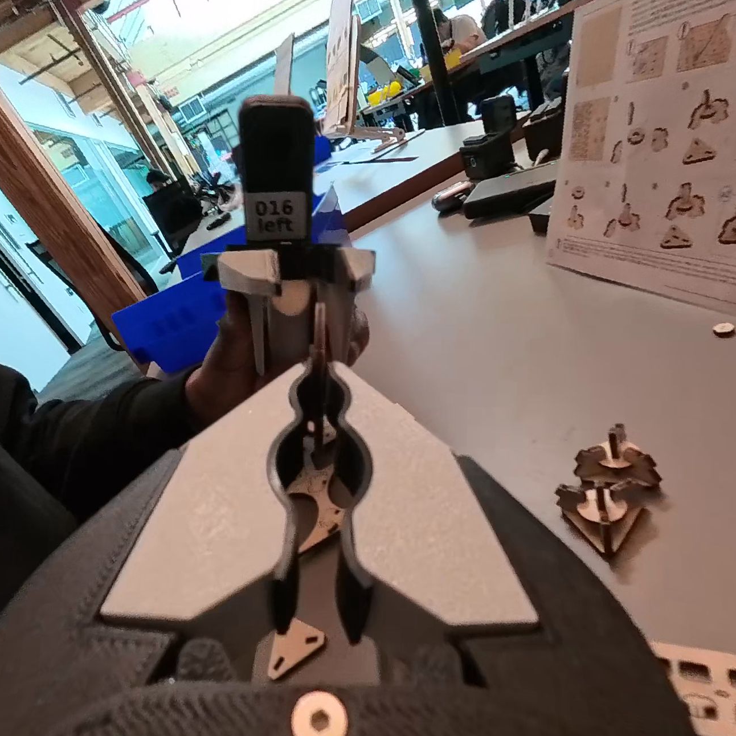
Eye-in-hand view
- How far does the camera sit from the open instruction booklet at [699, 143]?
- I'd estimate 28.2 cm.
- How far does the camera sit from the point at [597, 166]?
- I'd estimate 35.3 cm.
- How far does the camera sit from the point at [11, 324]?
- I'd estimate 395.0 cm.
